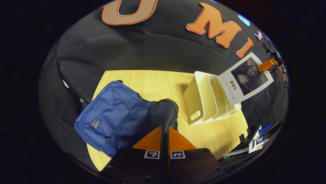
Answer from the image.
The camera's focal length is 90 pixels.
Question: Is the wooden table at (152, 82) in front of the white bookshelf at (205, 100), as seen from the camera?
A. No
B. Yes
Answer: A

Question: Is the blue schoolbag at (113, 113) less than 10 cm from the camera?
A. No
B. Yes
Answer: A

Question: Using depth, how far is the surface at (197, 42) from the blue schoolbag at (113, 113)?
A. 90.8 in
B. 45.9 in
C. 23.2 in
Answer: C

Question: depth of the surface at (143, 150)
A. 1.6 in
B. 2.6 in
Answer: B

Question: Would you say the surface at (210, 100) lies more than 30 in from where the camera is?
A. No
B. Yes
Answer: A

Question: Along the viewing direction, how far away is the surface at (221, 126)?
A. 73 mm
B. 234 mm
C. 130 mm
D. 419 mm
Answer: D

